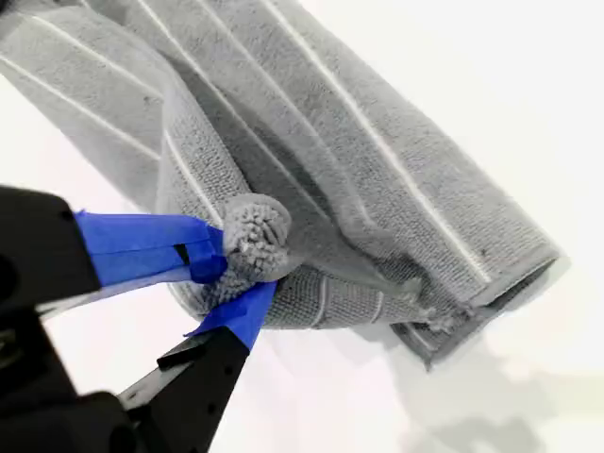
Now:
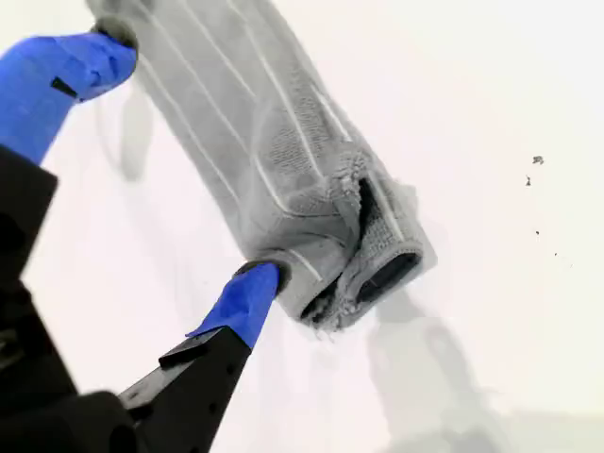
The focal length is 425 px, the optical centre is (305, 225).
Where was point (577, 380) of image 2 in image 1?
out of view
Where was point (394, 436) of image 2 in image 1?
out of view
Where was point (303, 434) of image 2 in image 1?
out of view
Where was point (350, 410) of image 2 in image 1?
out of view
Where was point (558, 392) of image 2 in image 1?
out of view
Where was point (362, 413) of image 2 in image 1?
out of view
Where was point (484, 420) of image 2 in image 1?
out of view
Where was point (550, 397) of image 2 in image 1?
out of view
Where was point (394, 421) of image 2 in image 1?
out of view
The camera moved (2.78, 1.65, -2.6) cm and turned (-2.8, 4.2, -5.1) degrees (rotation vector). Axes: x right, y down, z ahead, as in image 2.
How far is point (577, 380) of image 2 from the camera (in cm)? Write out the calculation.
In image 1: out of view, so can't triangulate
Estimated depth ≈ 15.4 cm
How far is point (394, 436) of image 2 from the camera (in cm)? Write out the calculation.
In image 1: out of view, so can't triangulate
Estimated depth ≈ 19.0 cm
